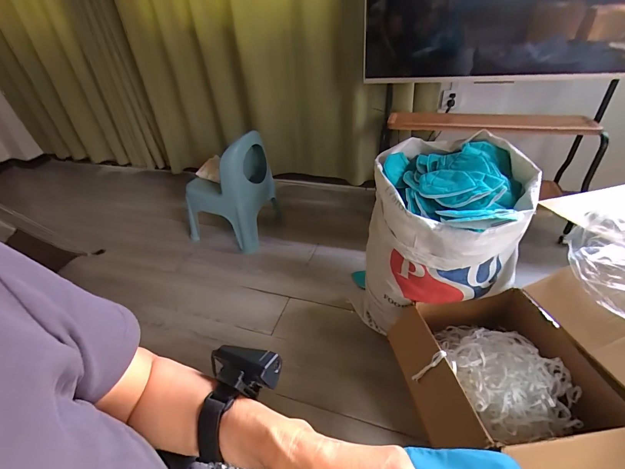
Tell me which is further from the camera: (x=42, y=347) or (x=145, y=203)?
(x=145, y=203)

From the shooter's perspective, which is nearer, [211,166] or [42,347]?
[42,347]

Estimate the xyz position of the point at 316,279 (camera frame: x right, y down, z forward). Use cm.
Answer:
(1.9, 19.4, 133.1)

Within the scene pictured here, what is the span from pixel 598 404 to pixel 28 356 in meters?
0.904

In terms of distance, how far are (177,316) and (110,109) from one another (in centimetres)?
142.0

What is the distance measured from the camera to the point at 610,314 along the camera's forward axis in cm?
53.7

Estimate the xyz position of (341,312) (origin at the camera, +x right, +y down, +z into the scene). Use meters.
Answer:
(0.114, 0.304, 1.202)

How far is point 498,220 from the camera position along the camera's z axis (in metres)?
0.571

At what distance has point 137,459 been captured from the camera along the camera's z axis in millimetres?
201

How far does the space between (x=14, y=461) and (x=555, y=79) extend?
1.792 meters

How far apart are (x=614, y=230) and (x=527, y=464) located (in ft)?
1.622

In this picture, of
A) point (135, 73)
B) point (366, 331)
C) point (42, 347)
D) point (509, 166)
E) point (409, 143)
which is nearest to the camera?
point (42, 347)

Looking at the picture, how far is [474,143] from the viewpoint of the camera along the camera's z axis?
0.821 m

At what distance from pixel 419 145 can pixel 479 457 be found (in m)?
0.753

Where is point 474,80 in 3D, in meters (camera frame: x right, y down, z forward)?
(0.726, -0.689, 1.377)

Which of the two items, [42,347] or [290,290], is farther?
[290,290]

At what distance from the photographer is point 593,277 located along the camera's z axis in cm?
57.4

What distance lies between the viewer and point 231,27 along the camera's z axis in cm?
124.0

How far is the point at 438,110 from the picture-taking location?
1569mm

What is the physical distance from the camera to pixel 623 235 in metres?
0.630

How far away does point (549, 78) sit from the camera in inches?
49.57

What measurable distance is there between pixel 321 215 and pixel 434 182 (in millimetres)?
1020

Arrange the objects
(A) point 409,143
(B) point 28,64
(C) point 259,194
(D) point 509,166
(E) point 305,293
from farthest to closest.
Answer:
(B) point 28,64 → (C) point 259,194 → (E) point 305,293 → (A) point 409,143 → (D) point 509,166
